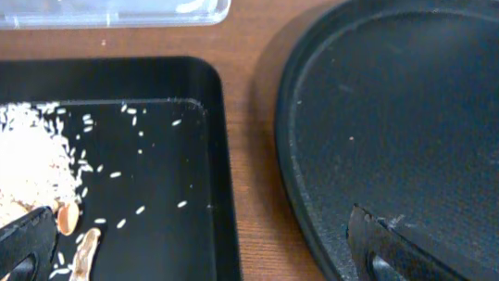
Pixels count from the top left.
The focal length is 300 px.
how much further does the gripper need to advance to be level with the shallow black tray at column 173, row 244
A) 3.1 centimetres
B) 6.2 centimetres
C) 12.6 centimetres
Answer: B)
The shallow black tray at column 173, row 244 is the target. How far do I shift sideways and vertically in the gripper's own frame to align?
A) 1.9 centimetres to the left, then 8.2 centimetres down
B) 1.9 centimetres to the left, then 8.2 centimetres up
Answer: A)
